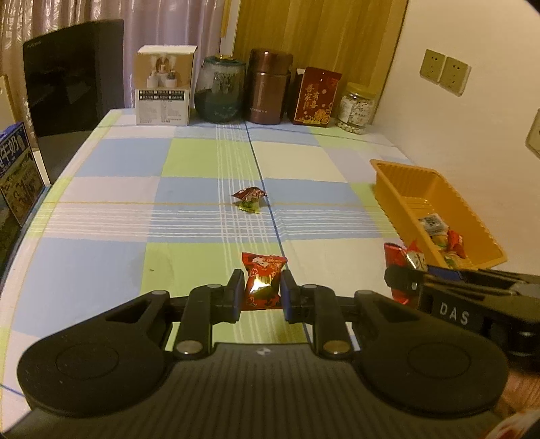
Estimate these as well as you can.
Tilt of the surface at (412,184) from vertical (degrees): 16
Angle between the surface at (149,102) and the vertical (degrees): 1
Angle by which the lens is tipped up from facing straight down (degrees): 47
